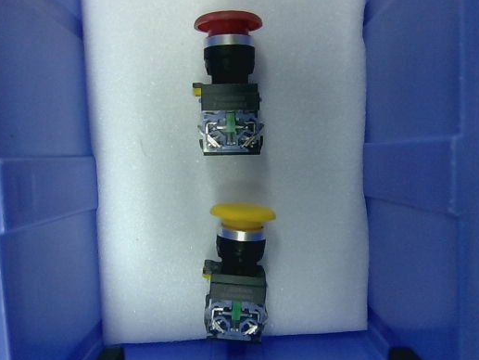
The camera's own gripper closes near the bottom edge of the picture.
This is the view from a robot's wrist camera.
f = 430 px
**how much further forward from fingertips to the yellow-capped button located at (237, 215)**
91 mm.

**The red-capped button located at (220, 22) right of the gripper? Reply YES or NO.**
NO.

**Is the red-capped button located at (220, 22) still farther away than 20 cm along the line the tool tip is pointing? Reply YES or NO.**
NO.

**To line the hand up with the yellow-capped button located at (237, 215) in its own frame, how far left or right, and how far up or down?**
7 mm to the left; 39 mm up.

